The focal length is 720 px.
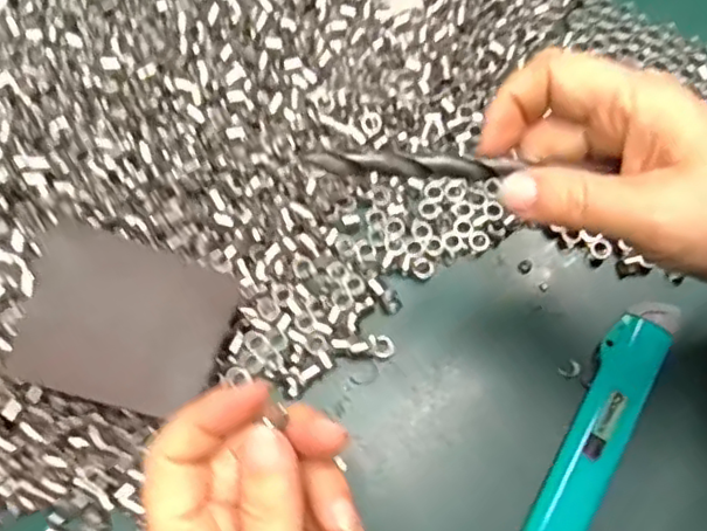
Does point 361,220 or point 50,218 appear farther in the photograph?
point 361,220

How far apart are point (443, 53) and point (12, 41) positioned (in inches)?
9.19

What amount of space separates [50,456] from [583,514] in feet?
0.801

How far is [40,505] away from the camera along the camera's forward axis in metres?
0.331

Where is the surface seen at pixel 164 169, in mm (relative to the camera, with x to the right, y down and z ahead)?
(-87, -44, 344)

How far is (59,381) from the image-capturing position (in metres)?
0.299

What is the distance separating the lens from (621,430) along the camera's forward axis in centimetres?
32.6

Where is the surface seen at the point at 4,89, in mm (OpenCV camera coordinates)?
(-177, -88, 384)

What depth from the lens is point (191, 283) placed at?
31.9cm

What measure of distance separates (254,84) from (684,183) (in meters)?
0.222

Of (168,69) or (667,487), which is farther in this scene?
(168,69)

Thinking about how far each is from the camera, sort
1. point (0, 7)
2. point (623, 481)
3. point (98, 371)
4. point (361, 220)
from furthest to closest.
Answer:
point (0, 7) → point (361, 220) → point (623, 481) → point (98, 371)

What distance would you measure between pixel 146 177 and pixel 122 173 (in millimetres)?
12

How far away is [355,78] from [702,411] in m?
0.246

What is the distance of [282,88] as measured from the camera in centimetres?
37.8

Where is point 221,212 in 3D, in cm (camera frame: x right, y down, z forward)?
(-6.3, -2.5, 35.3)

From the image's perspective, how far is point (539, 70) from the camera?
0.245m

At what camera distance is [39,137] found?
35.7 centimetres

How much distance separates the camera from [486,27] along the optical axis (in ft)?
1.340

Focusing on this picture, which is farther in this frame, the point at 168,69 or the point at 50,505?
the point at 168,69

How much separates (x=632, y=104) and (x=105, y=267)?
0.215m

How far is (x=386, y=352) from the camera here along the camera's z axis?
1.146 ft

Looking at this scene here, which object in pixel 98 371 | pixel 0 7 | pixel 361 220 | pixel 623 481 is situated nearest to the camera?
pixel 98 371
